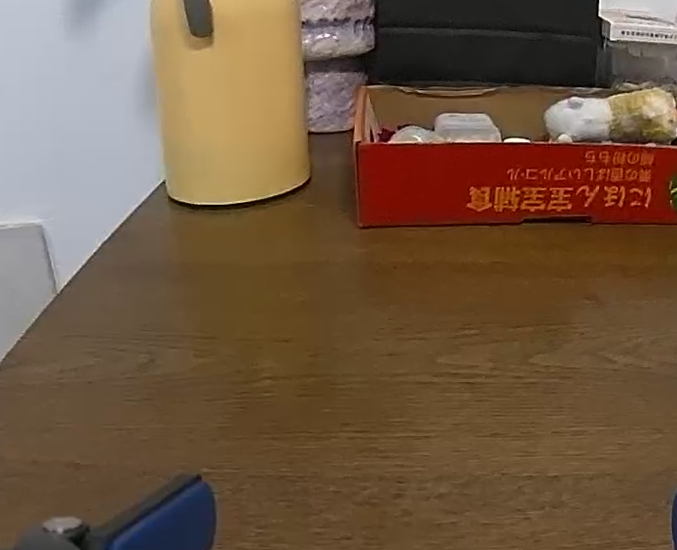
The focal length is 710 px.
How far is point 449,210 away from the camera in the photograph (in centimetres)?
55.0

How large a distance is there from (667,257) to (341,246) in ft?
0.808

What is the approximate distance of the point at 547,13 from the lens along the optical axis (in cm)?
72.4

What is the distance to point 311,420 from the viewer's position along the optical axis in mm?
350

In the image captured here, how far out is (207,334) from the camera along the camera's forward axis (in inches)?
17.08

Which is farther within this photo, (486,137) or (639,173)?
(486,137)

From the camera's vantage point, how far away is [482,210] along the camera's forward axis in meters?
0.548

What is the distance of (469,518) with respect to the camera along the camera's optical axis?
283 mm

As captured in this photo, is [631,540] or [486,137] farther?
[486,137]

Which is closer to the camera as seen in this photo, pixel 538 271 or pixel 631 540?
pixel 631 540

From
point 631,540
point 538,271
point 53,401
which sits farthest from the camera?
point 538,271

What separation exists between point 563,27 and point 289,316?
1.634 ft

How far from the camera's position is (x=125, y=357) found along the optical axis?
0.415 metres

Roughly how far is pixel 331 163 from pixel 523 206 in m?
0.240

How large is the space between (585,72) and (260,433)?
0.595 meters

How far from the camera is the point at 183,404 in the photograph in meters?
0.370

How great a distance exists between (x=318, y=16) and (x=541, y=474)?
60.4 centimetres

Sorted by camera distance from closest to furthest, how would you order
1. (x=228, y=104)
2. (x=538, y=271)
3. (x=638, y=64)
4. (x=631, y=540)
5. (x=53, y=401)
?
(x=631, y=540)
(x=53, y=401)
(x=538, y=271)
(x=228, y=104)
(x=638, y=64)

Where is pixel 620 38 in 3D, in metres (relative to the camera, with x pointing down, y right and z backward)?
(-0.259, 0.294, -0.683)

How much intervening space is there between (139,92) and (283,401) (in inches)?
27.94

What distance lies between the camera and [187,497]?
12.2 centimetres

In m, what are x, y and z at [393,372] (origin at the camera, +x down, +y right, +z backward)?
(0.053, 0.030, -0.383)

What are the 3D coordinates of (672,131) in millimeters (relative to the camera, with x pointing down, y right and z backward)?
(-142, 314, -610)
